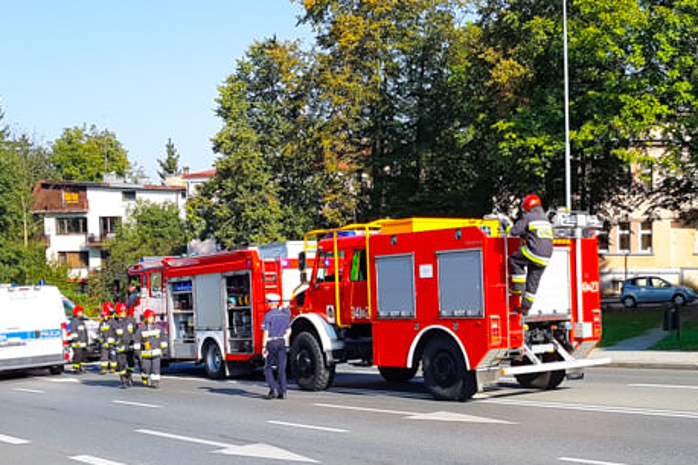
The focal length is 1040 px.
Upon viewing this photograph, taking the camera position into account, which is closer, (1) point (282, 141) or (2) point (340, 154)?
(2) point (340, 154)

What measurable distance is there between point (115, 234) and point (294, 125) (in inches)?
1254

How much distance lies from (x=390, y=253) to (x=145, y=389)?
7.12 m

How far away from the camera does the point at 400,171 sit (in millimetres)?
42831

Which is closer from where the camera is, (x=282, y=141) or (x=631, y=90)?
(x=631, y=90)

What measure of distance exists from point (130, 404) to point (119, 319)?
218 inches

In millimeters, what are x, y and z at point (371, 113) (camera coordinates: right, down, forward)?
(950, -4900, 43410)

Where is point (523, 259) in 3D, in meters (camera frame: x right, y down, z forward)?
(2.56, 0.40, 15.07)

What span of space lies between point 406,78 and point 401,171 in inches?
159

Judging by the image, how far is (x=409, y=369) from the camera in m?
18.7

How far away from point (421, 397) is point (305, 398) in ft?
6.79

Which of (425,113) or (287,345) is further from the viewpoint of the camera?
(425,113)

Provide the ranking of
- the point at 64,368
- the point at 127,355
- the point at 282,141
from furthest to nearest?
the point at 282,141 → the point at 64,368 → the point at 127,355

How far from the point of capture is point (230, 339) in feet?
73.2

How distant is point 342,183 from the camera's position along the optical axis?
46.2m

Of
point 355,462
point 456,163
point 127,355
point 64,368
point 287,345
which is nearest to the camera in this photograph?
point 355,462

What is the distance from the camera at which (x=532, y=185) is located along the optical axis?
37259 mm

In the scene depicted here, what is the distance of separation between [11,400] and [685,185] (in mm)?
26008

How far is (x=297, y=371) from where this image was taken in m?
19.2

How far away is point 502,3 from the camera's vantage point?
38.5 metres

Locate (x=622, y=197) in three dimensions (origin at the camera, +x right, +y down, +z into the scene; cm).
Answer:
(1071, -141, 3991)

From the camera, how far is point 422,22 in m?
43.2

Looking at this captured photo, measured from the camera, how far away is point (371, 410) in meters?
15.3
